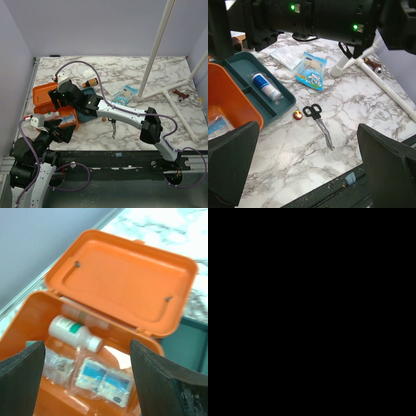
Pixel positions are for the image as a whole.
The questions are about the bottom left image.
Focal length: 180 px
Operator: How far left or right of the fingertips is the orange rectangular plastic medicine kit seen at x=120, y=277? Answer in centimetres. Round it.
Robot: 5 centimetres to the right
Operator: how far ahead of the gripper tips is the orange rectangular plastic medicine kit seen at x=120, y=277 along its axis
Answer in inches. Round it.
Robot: 7 inches
